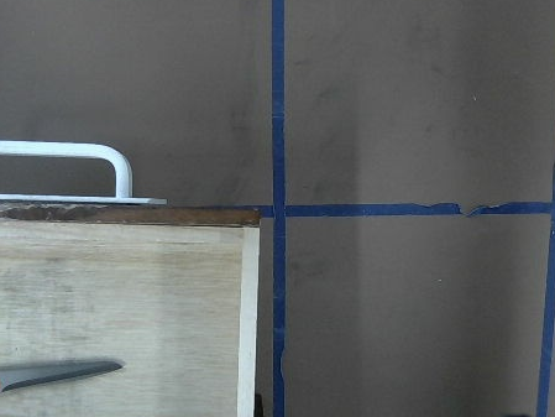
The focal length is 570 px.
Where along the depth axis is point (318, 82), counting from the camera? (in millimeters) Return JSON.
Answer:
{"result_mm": 465}
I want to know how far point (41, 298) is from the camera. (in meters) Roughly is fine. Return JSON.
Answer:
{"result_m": 0.36}
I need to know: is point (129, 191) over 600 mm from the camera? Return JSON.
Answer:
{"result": false}
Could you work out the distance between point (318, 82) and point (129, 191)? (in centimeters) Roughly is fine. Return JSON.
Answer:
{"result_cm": 20}
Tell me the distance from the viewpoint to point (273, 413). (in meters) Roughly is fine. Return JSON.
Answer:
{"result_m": 0.50}
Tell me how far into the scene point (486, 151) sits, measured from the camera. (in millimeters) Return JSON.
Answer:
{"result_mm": 480}
